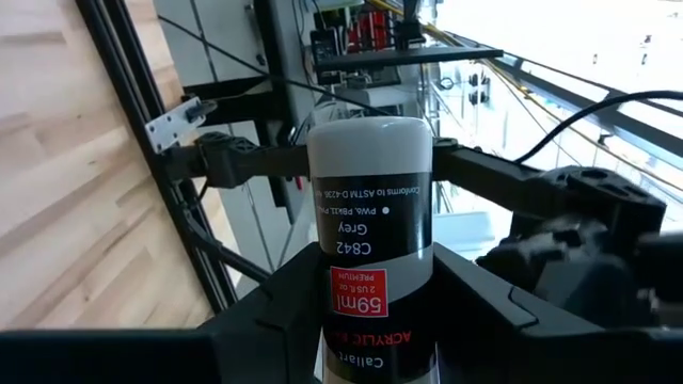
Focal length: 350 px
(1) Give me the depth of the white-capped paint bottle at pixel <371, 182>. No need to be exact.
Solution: around 8 cm
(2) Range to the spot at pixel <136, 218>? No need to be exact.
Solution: around 52 cm
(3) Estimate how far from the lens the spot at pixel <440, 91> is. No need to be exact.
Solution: around 512 cm
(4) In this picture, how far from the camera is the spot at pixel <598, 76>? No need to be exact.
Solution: around 252 cm
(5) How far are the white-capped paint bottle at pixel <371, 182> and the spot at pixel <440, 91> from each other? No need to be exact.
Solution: around 546 cm
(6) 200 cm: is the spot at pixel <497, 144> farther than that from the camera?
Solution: yes
